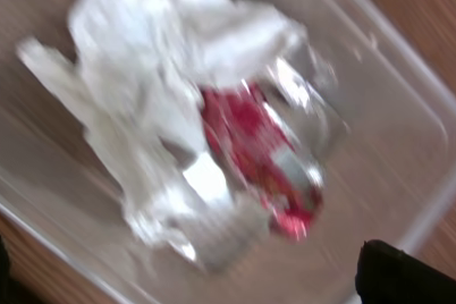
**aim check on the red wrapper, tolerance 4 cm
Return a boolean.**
false

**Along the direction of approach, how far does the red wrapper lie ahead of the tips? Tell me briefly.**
Approx. 14.8 cm.

